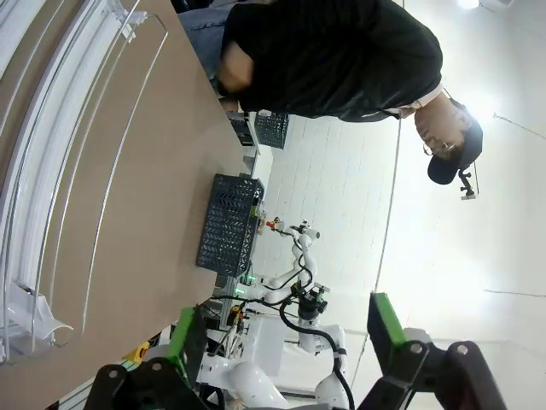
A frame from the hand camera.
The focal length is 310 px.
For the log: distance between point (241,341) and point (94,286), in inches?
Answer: ~105.6 inches.
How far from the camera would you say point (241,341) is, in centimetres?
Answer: ~283.2 centimetres.
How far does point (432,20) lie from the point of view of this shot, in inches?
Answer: ~181.7 inches.
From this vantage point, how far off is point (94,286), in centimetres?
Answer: ~37.7 centimetres.
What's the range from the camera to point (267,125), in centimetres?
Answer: ~134.8 centimetres.
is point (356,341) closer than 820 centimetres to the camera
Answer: Yes.
